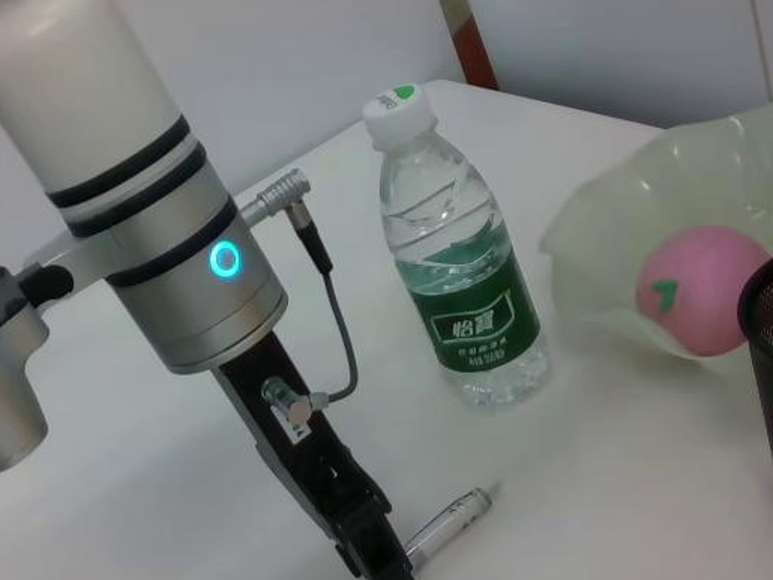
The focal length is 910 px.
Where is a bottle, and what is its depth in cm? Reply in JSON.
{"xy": [448, 238], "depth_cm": 45.1}
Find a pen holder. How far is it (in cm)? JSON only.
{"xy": [751, 322], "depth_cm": 33.2}
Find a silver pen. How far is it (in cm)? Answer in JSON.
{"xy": [470, 505], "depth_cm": 44.2}
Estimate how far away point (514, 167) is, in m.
0.727
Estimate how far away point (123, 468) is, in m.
0.612
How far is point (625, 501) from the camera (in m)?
0.417
